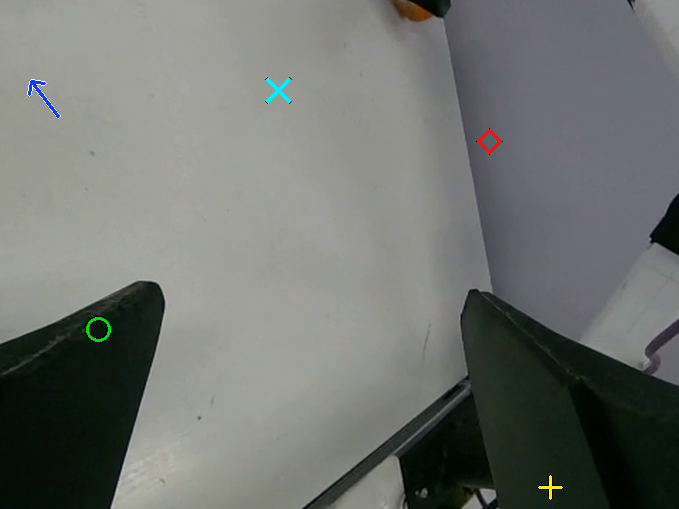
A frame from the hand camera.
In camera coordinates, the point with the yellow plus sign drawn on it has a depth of 3.6 inches.
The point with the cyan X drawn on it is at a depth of 18.9 inches.
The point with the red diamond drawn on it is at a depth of 33.1 inches.
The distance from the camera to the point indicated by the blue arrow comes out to 11.9 inches.
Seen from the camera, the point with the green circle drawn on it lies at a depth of 4.4 inches.
